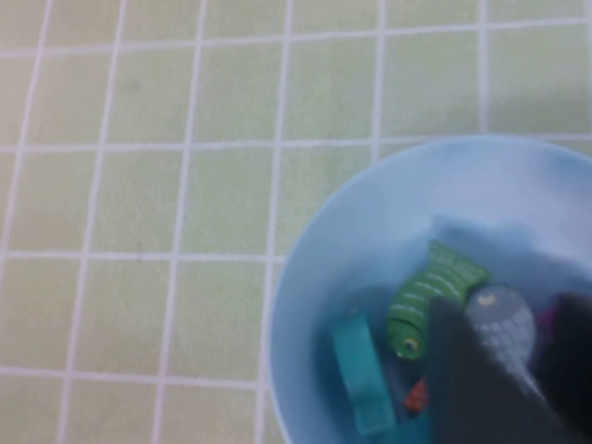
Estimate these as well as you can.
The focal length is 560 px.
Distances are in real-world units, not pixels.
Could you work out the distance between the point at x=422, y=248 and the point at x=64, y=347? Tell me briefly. Somewhere around 15.3 cm.
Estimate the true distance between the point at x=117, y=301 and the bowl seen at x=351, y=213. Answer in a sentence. It comes to 11.1 cm.
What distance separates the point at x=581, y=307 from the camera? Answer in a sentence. The depth is 10.6 cm.
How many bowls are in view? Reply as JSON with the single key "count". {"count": 1}
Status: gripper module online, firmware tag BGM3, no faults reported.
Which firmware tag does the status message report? The reported firmware tag is BGM3.
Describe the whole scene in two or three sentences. A light blue bowl sits on a pale yellow-green surface with a grid of white lines. Inside it are several small objects, including a green fish-shaped one, a teal block and a grey item with a rounded end. Dark, blurred gripper fingers cover part of the bowl at the lower right.
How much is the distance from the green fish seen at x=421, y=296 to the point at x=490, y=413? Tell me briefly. Close to 12.5 cm.
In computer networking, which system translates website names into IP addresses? DNS (Domain Name System)
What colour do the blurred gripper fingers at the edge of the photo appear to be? Black or very dark
